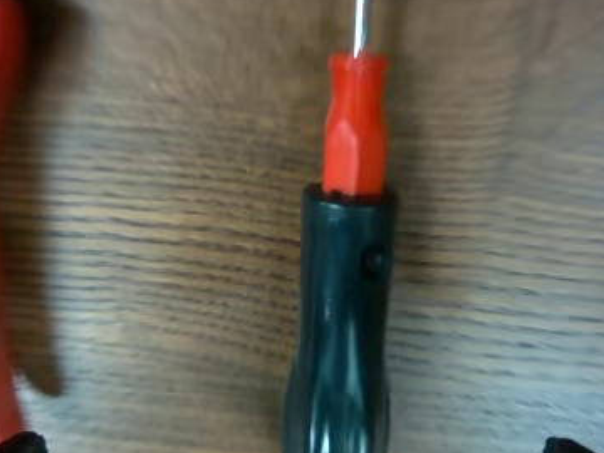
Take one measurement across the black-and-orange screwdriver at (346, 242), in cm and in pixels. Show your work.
True size ≈ 1.6 cm
Edge pixels: (303, 241), (392, 244)
Size in the image = √((392 − 303)² + (244 − 241)²) = 89 px
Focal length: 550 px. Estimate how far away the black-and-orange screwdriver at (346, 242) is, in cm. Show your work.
Distance from the camera = focal length × true size ÷ size in the image = 550 × 1.6 ÷ 89 = 9.9 cm
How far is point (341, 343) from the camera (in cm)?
10.2
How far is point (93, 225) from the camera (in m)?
0.12
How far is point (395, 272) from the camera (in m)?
0.12
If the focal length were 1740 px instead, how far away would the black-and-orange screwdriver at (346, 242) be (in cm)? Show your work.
Distance from the camera = focal length × true size ÷ size in the image = 1740 × 1.6 ÷ 89 = 31.3 cm
